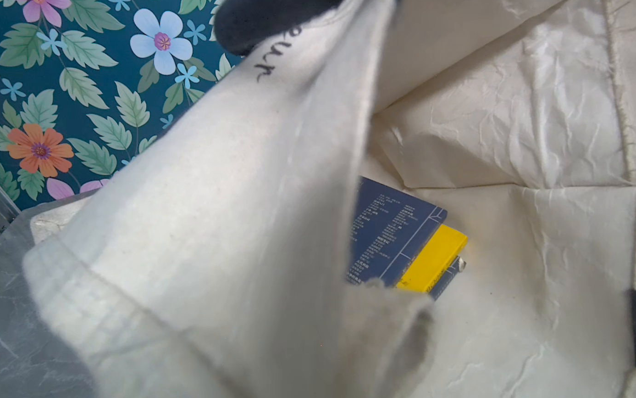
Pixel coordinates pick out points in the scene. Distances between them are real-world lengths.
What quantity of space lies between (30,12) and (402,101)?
0.518m

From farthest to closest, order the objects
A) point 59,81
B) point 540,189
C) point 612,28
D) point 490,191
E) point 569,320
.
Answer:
point 59,81
point 490,191
point 540,189
point 569,320
point 612,28

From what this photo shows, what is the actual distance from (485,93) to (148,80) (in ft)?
1.637

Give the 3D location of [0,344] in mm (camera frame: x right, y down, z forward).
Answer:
(-305, 130, 312)

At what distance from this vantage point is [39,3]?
0.431 meters

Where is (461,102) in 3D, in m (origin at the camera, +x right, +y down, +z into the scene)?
(0.123, -0.078, 0.258)

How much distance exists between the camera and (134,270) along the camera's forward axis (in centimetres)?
8.4

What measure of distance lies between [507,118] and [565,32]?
0.196ft

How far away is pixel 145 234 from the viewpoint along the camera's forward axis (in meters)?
0.087

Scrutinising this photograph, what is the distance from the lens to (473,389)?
192mm

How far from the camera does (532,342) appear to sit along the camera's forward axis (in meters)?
0.201

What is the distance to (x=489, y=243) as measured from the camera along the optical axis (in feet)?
0.862

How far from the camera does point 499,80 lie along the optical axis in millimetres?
230

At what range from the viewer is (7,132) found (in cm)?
49.8

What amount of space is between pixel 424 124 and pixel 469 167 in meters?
0.056

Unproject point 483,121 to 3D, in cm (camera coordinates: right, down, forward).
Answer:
(13.6, -6.0, 24.5)

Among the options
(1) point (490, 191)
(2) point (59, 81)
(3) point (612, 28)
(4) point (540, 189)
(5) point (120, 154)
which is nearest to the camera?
(3) point (612, 28)

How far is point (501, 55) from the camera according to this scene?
225 mm

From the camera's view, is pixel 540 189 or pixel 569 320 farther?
pixel 540 189

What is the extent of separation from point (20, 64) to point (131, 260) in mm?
569

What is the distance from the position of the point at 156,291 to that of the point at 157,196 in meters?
0.025

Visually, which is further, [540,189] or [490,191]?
[490,191]

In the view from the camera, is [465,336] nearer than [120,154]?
Yes
